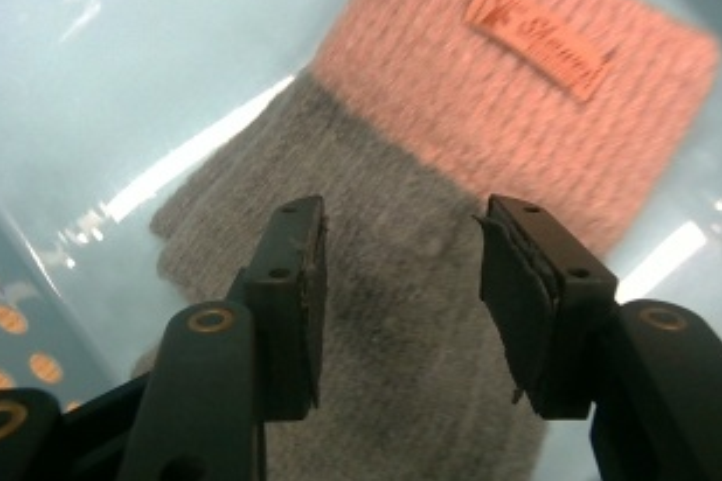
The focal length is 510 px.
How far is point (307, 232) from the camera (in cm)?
9.2
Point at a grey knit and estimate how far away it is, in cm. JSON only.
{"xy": [391, 353], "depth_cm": 13.7}
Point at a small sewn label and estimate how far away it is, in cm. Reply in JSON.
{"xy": [540, 38], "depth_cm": 13.9}
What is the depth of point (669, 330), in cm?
7.0
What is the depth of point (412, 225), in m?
0.132
